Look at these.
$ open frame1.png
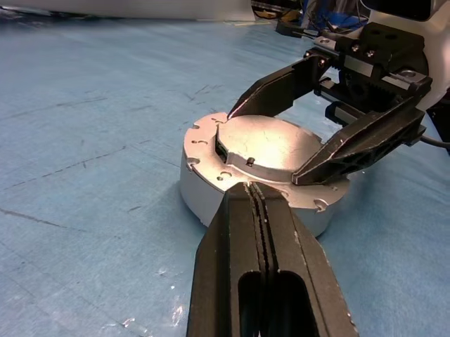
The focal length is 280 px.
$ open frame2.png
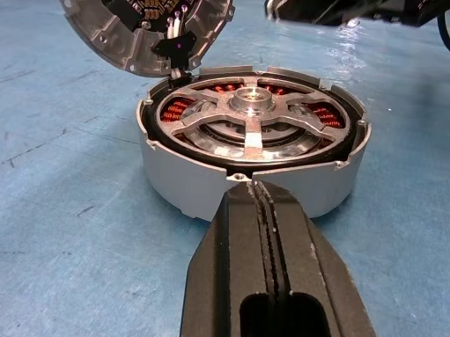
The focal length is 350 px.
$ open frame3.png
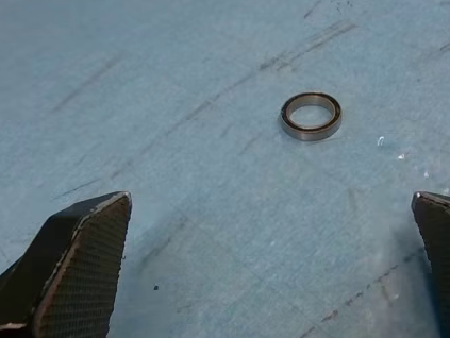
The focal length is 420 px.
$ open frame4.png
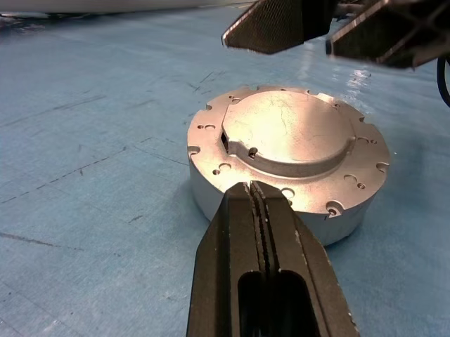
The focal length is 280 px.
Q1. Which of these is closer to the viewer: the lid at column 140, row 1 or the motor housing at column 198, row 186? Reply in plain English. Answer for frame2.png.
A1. The motor housing is closer.

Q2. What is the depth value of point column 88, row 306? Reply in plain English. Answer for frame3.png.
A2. It's about 7.8 centimetres away.

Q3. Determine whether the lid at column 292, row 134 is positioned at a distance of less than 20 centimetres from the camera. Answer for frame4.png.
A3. yes

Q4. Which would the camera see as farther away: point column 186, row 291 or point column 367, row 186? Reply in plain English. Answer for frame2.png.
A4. Point column 367, row 186, it's more distant.

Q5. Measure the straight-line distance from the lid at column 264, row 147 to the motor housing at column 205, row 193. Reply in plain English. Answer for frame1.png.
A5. Just about 4.0 centimetres.

